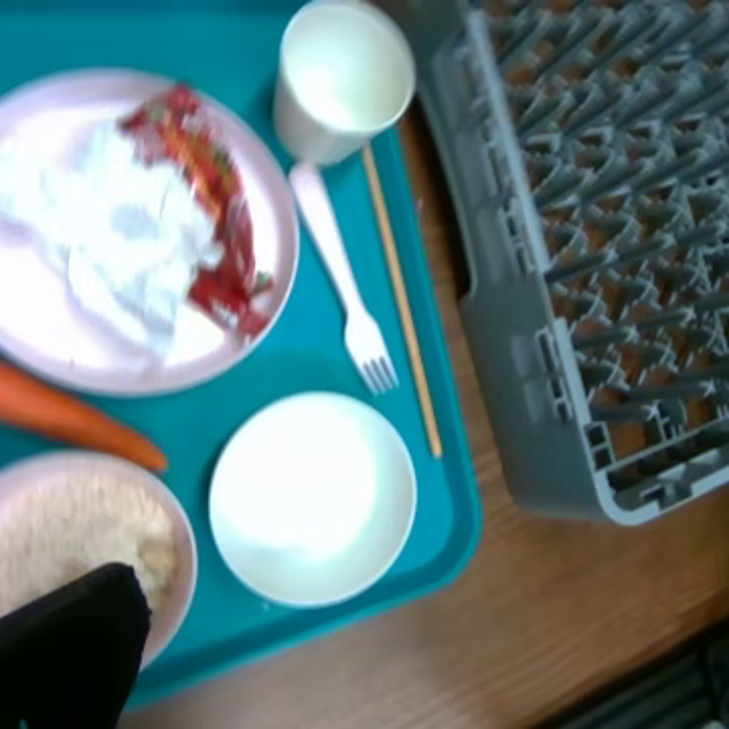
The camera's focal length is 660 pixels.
required lateral move for the crinkled red wrapper: Left
tool tip to the white napkin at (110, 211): 33.3 cm
depth to the white plastic fork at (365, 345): 43.9 cm
gripper lateral delta to the white plastic fork: Left 6.0 cm
the crinkled red wrapper approach-axis distance ahead of gripper: 30.2 cm
sensor-to-white plate at (312, 482) distance: 42.1 cm
the white plate at (312, 482) offset from gripper (L/R): Left 9.1 cm
gripper-frame vertical shift to the crinkled red wrapper: Up 3.3 cm
